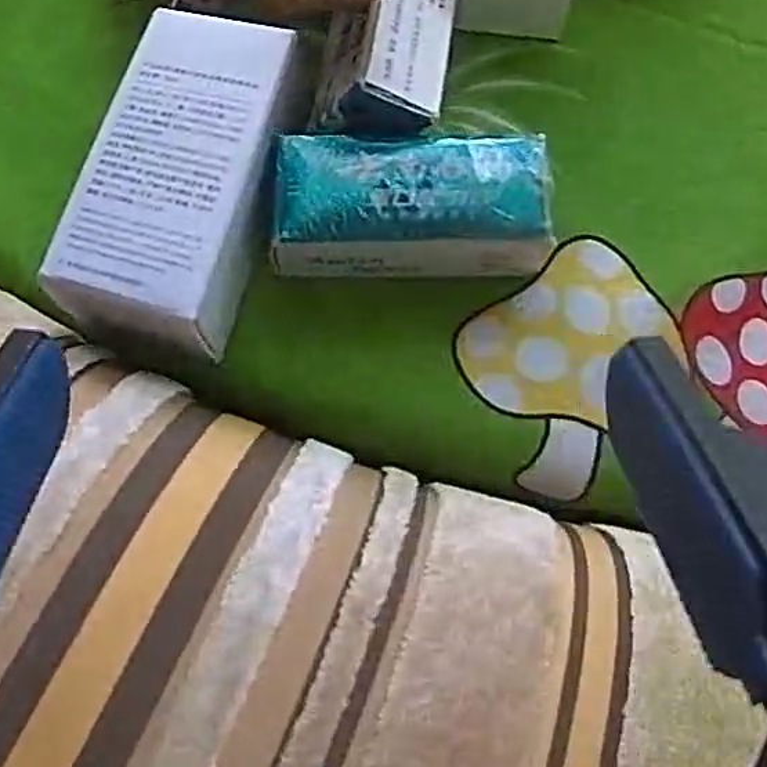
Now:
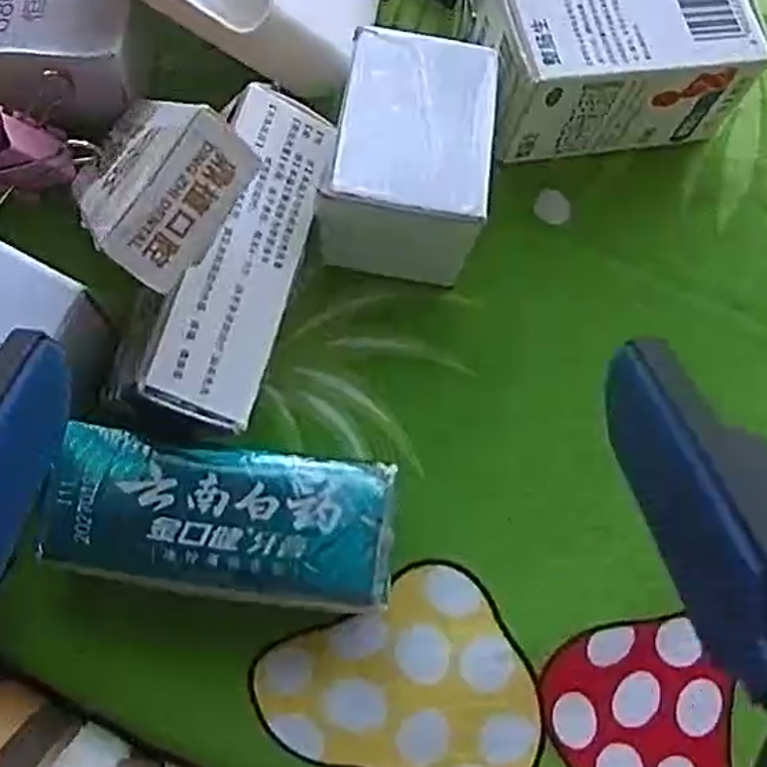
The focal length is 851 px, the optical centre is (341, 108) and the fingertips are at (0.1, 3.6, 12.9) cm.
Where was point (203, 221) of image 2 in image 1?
out of view
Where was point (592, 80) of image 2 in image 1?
out of view
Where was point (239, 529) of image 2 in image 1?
[438, 189]
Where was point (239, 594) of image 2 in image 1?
[441, 252]
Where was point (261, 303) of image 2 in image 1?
[434, 32]
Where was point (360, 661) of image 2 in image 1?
[539, 322]
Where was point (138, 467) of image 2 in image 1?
[352, 156]
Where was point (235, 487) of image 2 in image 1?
[429, 159]
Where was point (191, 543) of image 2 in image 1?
[402, 205]
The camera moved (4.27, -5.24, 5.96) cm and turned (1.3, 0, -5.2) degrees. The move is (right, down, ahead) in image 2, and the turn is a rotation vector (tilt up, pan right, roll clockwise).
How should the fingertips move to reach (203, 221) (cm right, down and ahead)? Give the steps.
Same point in image 1: out of view, so can't triangulate
Depth by eye ≈ 14.1 cm
Right of the camera = (x − centre x) × depth ÷ focal length = (203 − 341) × 14.1 ÷ 851 = -2.3 cm
Down from the camera = (y − centre y) × depth ÷ focal length = (221 − 108) × 14.1 ÷ 851 = 1.9 cm
From the fingertips = (right, down, depth) − fingertips = (-2.3, 1.9, 14.1) − (0.1, 3.6, 12.9) = (-2.4, -1.7, 1.2) cm
Is that point where the fingertips would close? no
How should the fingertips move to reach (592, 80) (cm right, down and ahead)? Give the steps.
Same point in image 1: out of view, so can't triangulate
Depth by eye ≈ 18.8 cm
Right of the camera ≈ 5.7 cm
Down from the camera ≈ -0.6 cm
From the fingertips = (right, down, depth) − fingertips = (5.7, -0.6, 18.8) − (0.1, 3.6, 12.9) = (5.6, -4.2, 5.9) cm
Is that point where the fingertips would close? no
